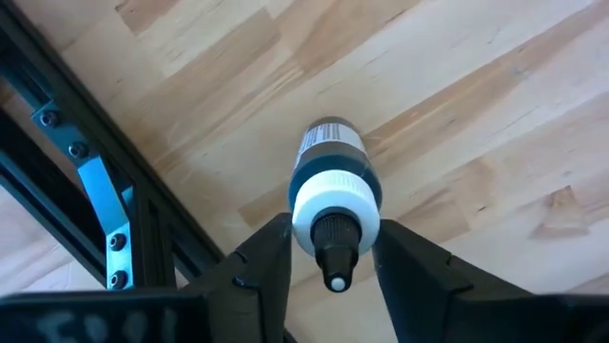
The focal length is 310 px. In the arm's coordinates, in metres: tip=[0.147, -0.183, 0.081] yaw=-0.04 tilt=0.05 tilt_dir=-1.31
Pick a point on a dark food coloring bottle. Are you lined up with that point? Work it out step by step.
Dark food coloring bottle: pixel (335, 194)
Spot straight below the gripper: (324, 166)
Gap right in the image ≈ -0.002 m
Gap up in the image ≈ 0.022 m, ignoring height (the point only appears below the landing spot because of the viewpoint)
Image right, in the arm's axes = (cos(yaw), sin(yaw)) = (cos(-0.04), sin(-0.04)) = (0.999, -0.040)
Image up, in the arm's axes = (-sin(yaw), cos(yaw)) = (0.040, 0.999)
Move = gap right * image right + gap up * image up = -0.002 * (0.999, -0.040) + 0.022 * (0.040, 0.999) = (-0.001, 0.022) m
Goal = tip + move = (0.147, -0.183) + (-0.001, 0.022) = (0.146, -0.161) m
Length of the move = sqrt((-0.001)^2 + 0.022^2) = 0.022 m
Lined up (within 0.02 m)? 0.022 >= 0.02, so no
